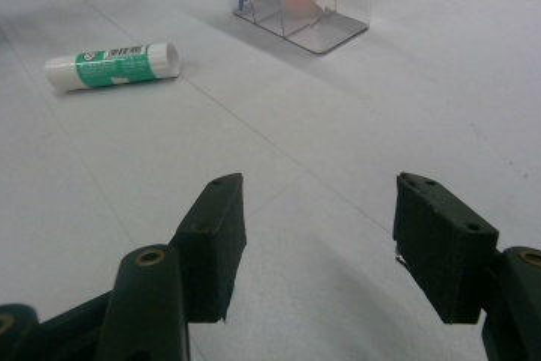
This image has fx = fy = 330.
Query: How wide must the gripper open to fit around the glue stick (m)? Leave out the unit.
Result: 0.025
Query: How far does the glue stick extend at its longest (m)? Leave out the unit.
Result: 0.100
